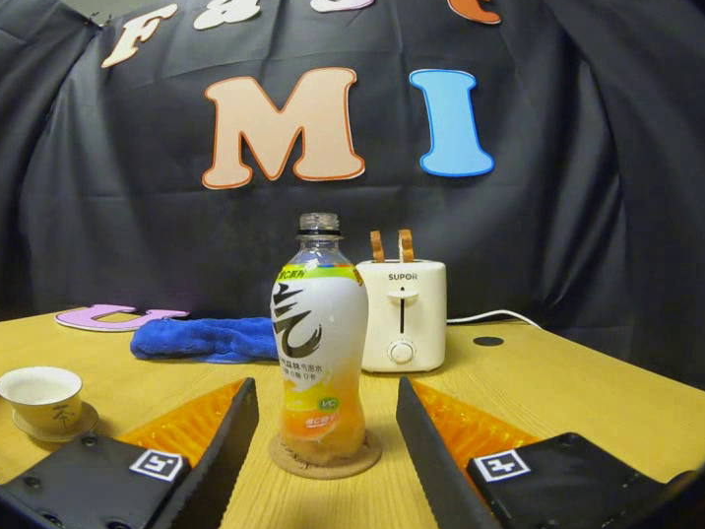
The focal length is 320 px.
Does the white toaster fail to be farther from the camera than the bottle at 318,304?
no
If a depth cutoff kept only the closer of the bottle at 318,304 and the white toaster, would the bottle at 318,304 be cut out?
no
